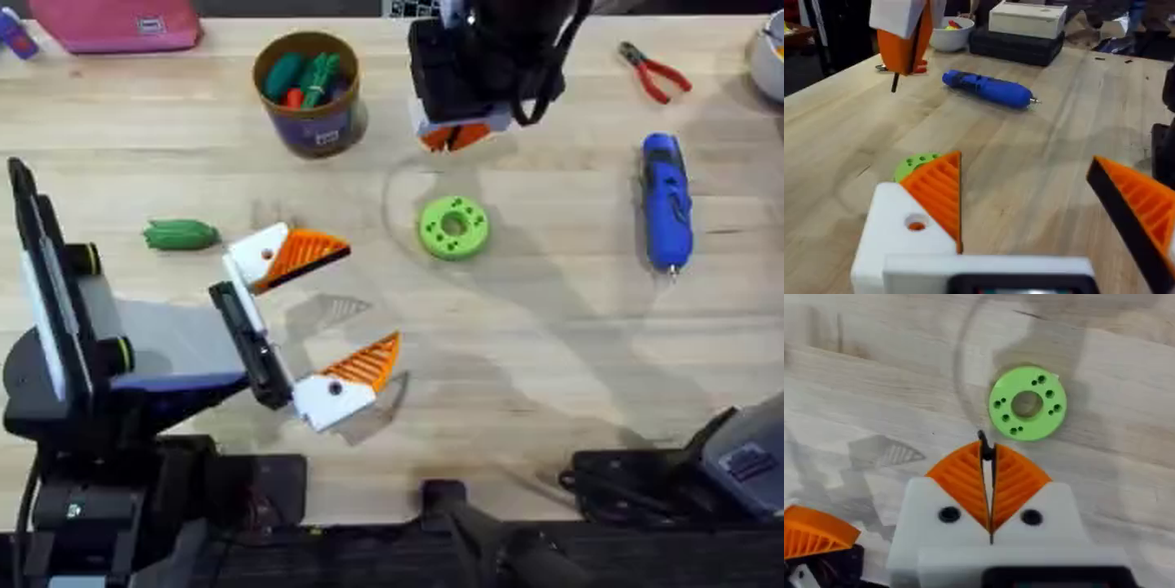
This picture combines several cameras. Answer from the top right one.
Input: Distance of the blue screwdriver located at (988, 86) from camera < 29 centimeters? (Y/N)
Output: N
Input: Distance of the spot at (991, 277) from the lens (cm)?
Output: About 10.0 centimeters
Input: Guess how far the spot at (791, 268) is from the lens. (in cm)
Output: About 30.0 centimeters
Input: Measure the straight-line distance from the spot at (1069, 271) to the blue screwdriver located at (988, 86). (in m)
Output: About 0.528 meters
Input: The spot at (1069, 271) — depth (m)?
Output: About 0.103 meters
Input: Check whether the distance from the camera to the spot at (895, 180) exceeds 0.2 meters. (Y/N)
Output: Y
